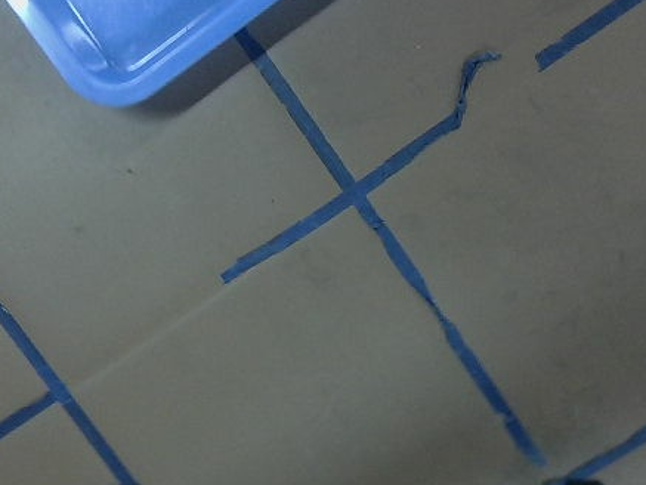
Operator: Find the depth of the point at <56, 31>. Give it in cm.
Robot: Maybe 40 cm.
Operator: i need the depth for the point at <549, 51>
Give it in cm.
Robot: 42 cm or so.
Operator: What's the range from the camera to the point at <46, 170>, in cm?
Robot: The camera is 44 cm from the point at <46, 170>.
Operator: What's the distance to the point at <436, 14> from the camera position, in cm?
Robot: Its depth is about 42 cm.
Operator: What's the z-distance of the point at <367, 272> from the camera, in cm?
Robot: 45 cm, roughly.
